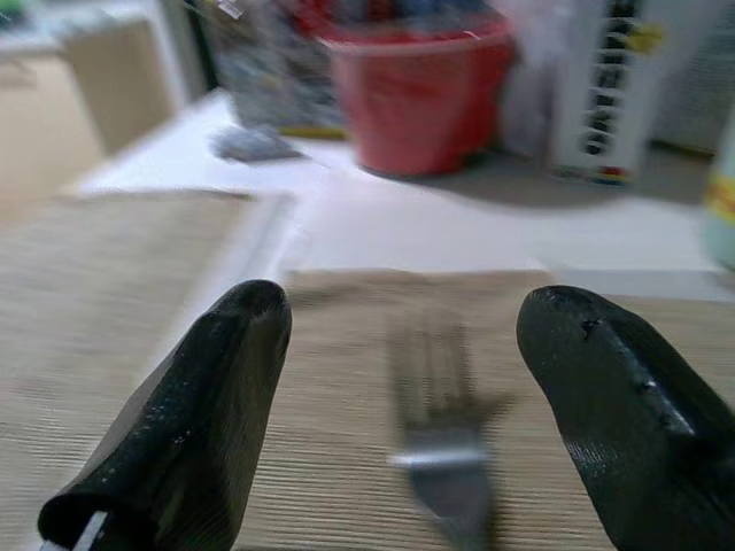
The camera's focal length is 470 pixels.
[INFO] the fork at [445, 459]/the point at [644, 49] farther from lens: the point at [644, 49]
[INFO] distance between the point at [199, 223] and the point at [314, 183]: 8 centimeters
[INFO] the point at [4, 341] depth value: 21 centimeters
